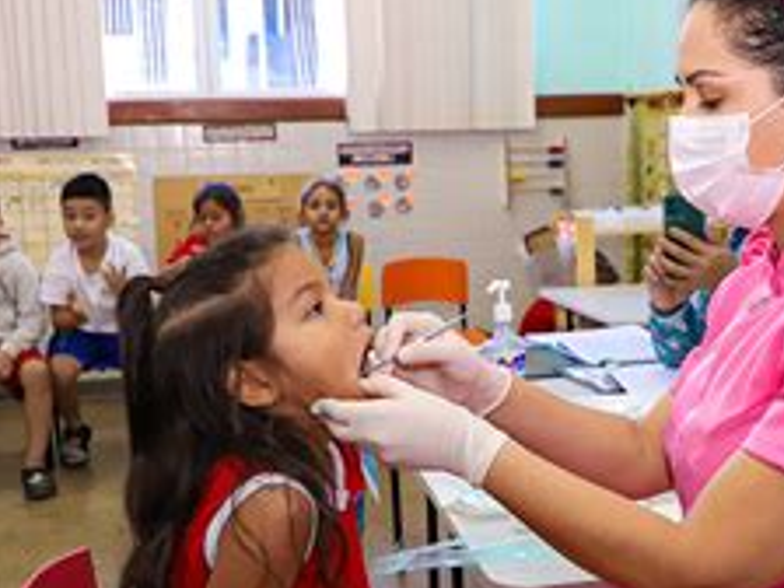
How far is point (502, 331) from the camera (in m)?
2.629
